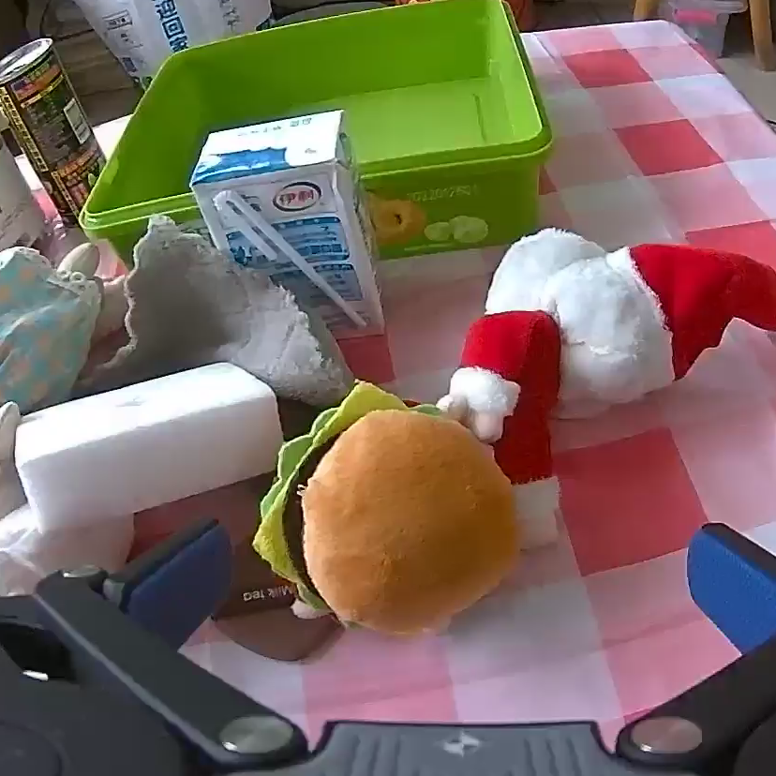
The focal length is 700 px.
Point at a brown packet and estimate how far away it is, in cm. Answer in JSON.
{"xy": [268, 611], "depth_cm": 24.7}
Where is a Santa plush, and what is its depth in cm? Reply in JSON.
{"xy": [605, 325], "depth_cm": 25.5}
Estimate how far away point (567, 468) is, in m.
0.282
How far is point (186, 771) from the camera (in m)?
0.049
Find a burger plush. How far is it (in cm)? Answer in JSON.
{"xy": [404, 513], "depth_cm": 19.7}
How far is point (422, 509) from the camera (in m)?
0.198
